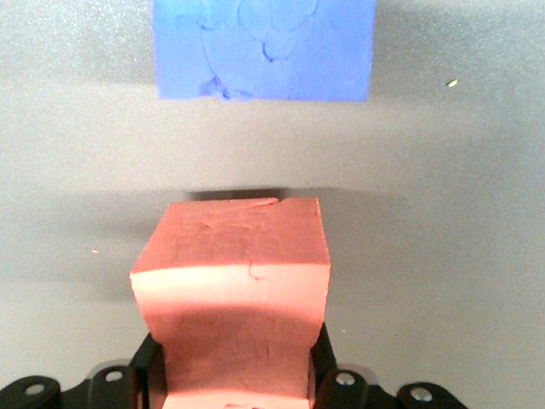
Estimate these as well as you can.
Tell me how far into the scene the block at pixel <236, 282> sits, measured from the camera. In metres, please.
roughly 0.131 meters

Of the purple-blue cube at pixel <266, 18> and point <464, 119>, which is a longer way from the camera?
point <464, 119>

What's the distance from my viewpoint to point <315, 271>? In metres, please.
roughly 0.129 meters

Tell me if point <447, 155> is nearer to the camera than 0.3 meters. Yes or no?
yes

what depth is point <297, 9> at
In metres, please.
roughly 0.112 meters

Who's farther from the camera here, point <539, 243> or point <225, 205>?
point <539, 243>

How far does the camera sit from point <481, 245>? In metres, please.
roughly 0.209 meters

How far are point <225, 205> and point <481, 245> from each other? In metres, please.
roughly 0.130 meters

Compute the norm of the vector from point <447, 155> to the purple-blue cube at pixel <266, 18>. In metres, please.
roughly 0.115 meters

